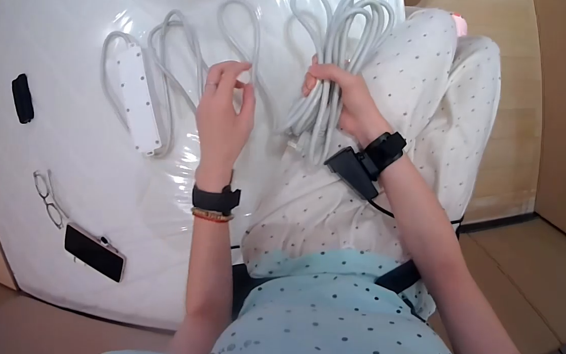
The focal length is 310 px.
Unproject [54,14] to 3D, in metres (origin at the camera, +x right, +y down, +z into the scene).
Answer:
(-0.514, -0.343, 0.477)

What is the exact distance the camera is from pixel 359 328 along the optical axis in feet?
0.780

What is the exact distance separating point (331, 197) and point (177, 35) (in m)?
0.352

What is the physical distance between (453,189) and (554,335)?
501mm

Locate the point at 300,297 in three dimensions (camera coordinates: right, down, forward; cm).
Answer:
(1.8, 12.7, 31.2)

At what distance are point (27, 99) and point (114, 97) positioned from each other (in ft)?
0.984

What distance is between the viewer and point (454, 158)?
41.6 cm

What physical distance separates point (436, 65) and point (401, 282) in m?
0.302

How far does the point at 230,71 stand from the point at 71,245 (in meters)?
0.581

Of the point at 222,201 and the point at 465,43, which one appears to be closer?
the point at 222,201

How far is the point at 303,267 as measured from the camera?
377 mm

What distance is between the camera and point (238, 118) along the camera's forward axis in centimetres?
36.1

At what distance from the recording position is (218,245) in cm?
37.5

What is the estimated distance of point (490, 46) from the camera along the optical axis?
1.404 ft

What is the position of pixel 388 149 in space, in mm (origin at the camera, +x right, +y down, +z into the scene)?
(128, -33, 361)

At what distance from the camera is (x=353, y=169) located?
15.22 inches

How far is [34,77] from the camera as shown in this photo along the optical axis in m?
0.521

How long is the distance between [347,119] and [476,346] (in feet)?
0.998

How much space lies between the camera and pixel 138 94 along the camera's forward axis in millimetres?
458
